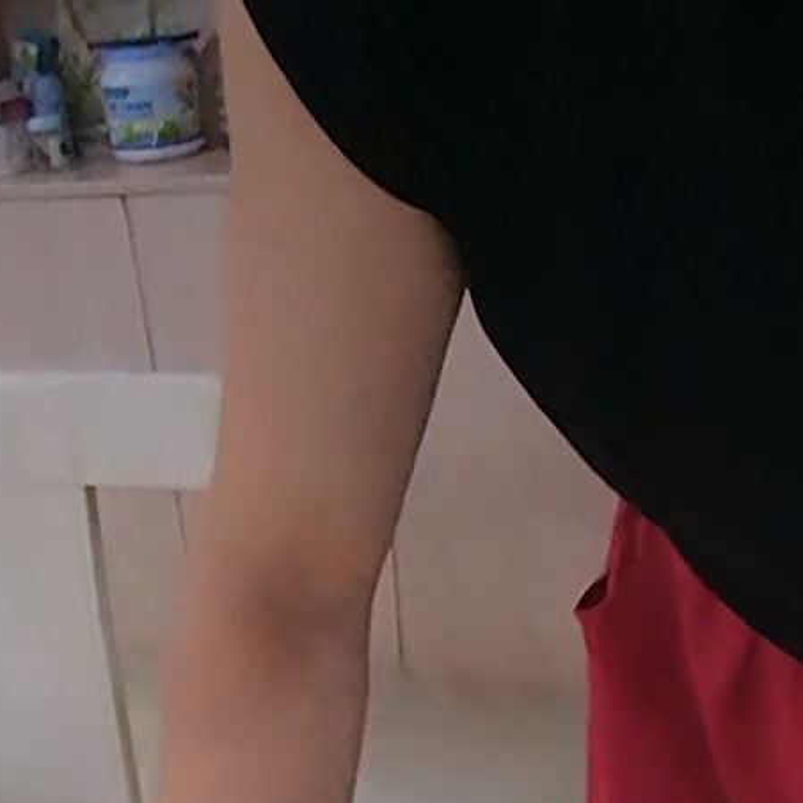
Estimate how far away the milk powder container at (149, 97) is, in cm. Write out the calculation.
Edge pixels: (141, 39), (157, 160)
Actual span ≈ 18.3 cm
Span in pixels = √((157 − 141)² + (160 − 39)²) = 122 px
Focal length ≈ 1010 px
Depth = focal length × actual span ÷ span in pixels = 1010 × 18.3 ÷ 122 = 151.5 cm
